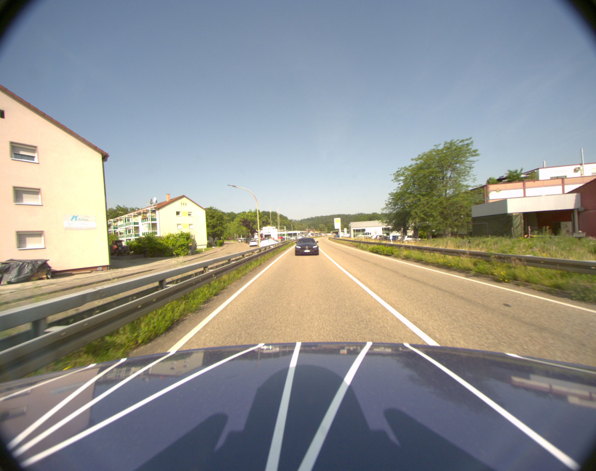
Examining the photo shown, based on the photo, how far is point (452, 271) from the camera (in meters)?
8.57

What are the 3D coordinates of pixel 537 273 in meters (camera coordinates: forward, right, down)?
(5.70, 6.49, 0.97)

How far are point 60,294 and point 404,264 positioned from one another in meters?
16.4

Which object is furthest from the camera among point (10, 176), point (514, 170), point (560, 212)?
point (514, 170)

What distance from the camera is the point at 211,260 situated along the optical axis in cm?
2083

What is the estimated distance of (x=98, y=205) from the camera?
49.5 feet

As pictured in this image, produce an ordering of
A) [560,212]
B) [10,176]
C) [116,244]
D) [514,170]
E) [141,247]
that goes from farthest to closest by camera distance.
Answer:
1. [514,170]
2. [116,244]
3. [141,247]
4. [560,212]
5. [10,176]

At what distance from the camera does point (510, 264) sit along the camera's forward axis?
21.2ft

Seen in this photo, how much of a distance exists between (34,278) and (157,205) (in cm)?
3989

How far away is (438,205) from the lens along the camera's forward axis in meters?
33.1

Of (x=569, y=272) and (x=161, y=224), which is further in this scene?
(x=161, y=224)

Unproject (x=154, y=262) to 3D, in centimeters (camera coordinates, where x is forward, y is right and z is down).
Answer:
(2032, -1407, 244)

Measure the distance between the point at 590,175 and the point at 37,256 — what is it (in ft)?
235

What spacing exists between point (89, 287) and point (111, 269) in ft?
25.9

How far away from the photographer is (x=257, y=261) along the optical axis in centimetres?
1184

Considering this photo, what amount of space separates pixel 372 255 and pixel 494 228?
18.3 m

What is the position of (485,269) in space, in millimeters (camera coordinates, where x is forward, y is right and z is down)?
(6886, 6117, 1036)

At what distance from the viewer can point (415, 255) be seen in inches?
469

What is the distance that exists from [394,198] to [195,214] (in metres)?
45.3

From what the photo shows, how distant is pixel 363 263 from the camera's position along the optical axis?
12273 mm

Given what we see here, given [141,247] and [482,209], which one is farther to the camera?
[141,247]

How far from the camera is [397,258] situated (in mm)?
13535

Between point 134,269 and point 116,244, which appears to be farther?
point 116,244
